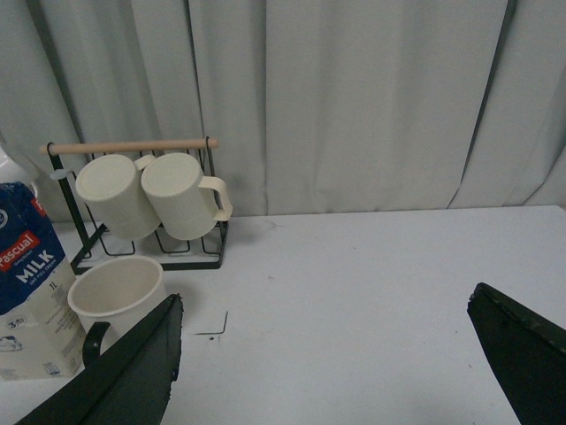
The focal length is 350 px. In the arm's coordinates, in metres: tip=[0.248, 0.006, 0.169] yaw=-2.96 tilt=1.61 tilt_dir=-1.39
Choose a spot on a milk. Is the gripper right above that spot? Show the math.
Milk: pixel (31, 283)
Spot straight below the gripper: below the picture
Offset right in the picture: about -0.242 m
Offset up in the picture: about 0.173 m
Picture right, in the arm's axes = (cos(yaw), sin(yaw)) = (cos(-2.96), sin(-2.96)) = (-0.984, -0.181)
Picture up, in the arm's axes = (-sin(yaw), cos(yaw)) = (0.181, -0.984)
Move = offset right * picture right + offset up * picture up = -0.242 * (-0.984, -0.181) + 0.173 * (0.181, -0.984) = (0.269, -0.126) m
Target = tip + move = (0.248, 0.006) + (0.269, -0.126) = (0.517, -0.120) m
Length of the move = sqrt(0.269^2 + (-0.126)^2) = 0.297 m
Lined up (within 0.02 m)? 0.297 >= 0.02, so no
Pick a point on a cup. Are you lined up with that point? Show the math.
Cup: pixel (119, 297)
Spot straight below the gripper: below the picture
Offset right in the picture: about -0.212 m
Offset up in the picture: about 0.248 m
Picture right, in the arm's axes = (cos(yaw), sin(yaw)) = (cos(-2.96), sin(-2.96)) = (-0.984, -0.181)
Picture up, in the arm's axes = (-sin(yaw), cos(yaw)) = (0.181, -0.984)
Move = offset right * picture right + offset up * picture up = -0.212 * (-0.984, -0.181) + 0.248 * (0.181, -0.984) = (0.253, -0.206) m
Target = tip + move = (0.248, 0.006) + (0.253, -0.206) = (0.501, -0.200) m
Length of the move = sqrt(0.253^2 + (-0.206)^2) = 0.326 m
Lined up (within 0.02 m)? 0.326 >= 0.02, so no
